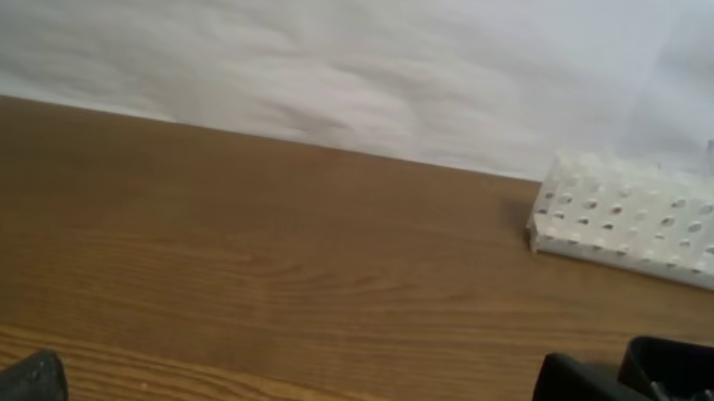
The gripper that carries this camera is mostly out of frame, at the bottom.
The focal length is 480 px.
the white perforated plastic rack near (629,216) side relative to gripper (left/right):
Right.
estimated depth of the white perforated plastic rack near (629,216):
429 mm.
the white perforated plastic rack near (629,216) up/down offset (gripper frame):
125 mm down.
